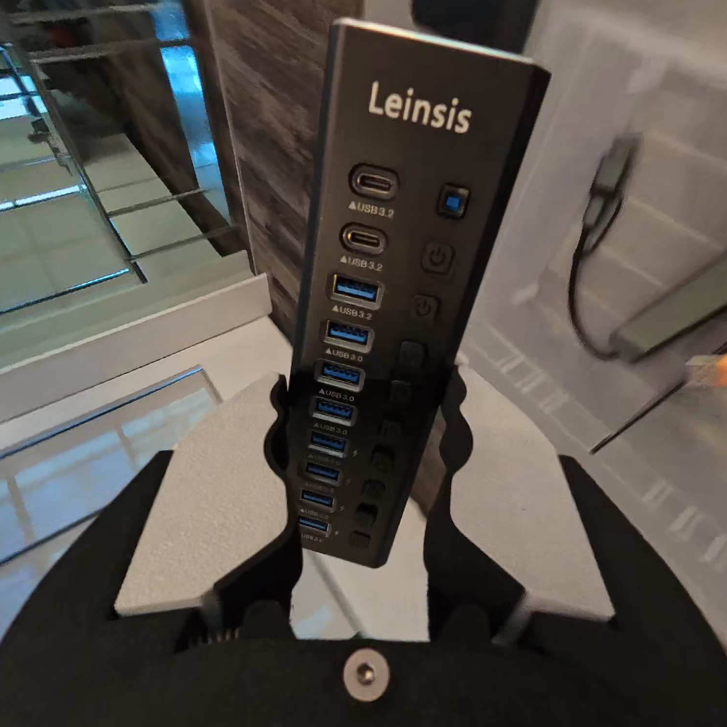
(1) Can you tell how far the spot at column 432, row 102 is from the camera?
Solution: About 96 millimeters
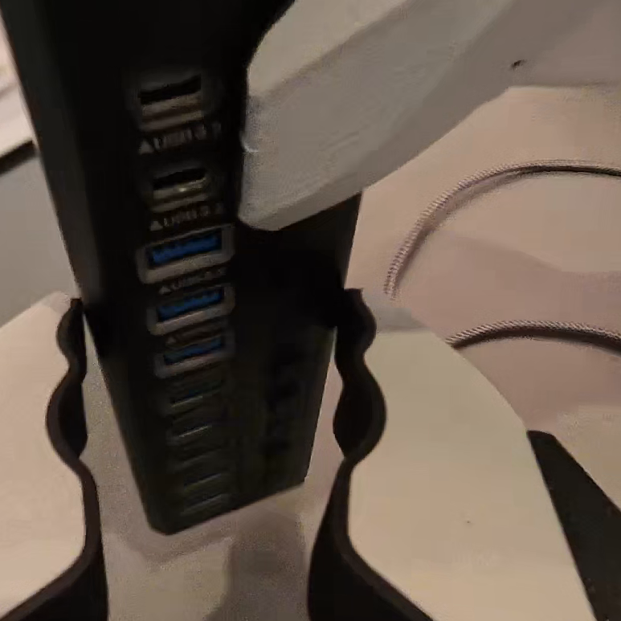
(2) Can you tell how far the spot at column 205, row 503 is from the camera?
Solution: About 161 millimeters
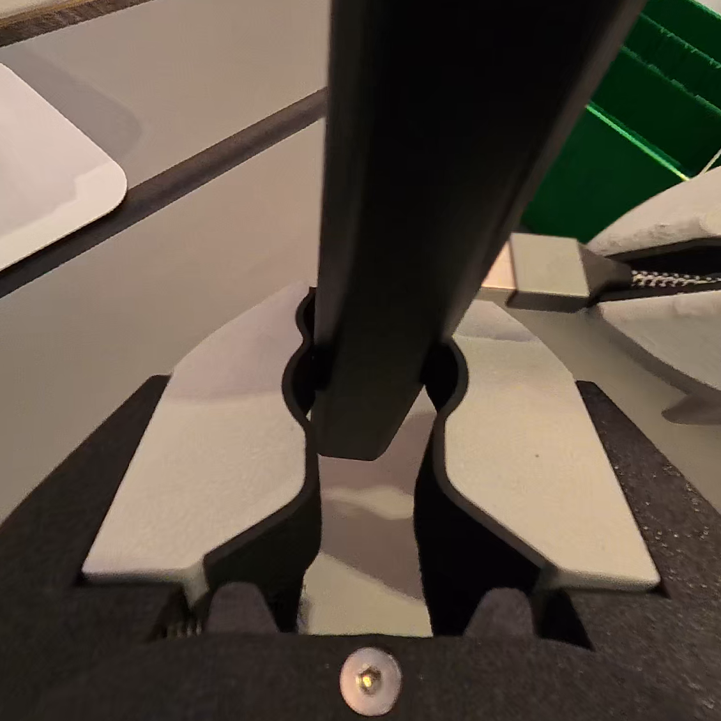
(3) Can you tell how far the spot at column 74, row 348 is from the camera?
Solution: About 267 millimeters
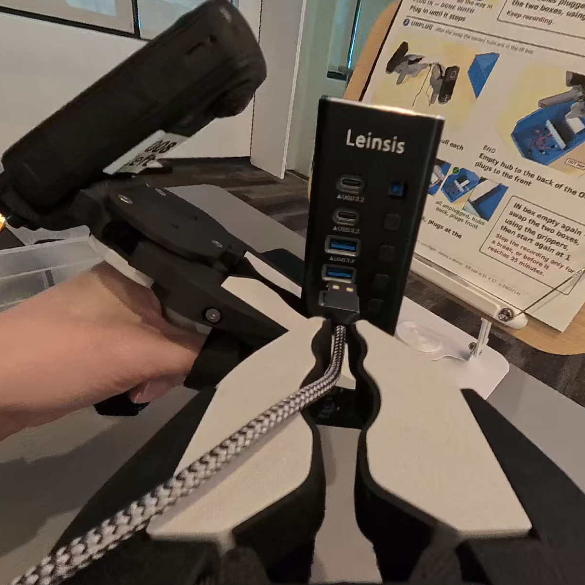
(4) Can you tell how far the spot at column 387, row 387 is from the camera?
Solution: About 91 millimeters
